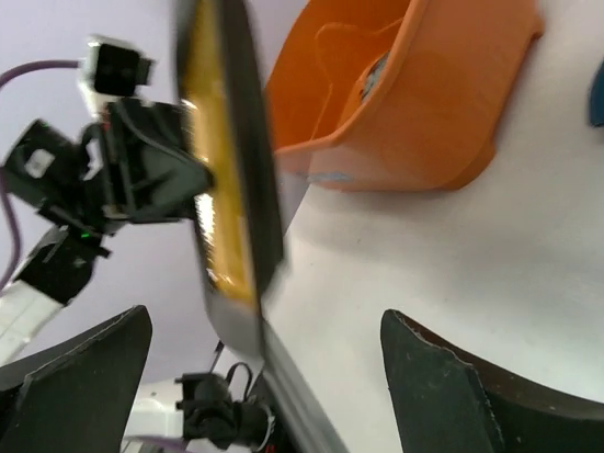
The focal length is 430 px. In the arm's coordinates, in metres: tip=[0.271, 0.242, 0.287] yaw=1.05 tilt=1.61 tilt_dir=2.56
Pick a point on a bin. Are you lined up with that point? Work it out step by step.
Bin: pixel (388, 90)
Where the gripper would land if lowered vertically: right of the image
Gap right in the image ≈ 0.020 m (measured parallel to the ground, though from here the point appears left of the landing spot)
Gap up in the image ≈ 0.273 m
Image right, in the arm's axes = (cos(yaw), sin(yaw)) = (cos(1.05), sin(1.05)) = (0.498, 0.867)
Image up, in the arm's axes = (-sin(yaw), cos(yaw)) = (-0.867, 0.498)
Move = gap right × image right + gap up × image up = 0.020 × (0.498, 0.867) + 0.273 × (-0.867, 0.498) = (-0.227, 0.153) m
Target = tip + move = (0.271, 0.242) + (-0.227, 0.153) = (0.044, 0.395) m
Length of the move = √((-0.227)² + 0.153²) = 0.274 m
Lined up (within 0.02 m)? 0.274 ≥ 0.02, so no
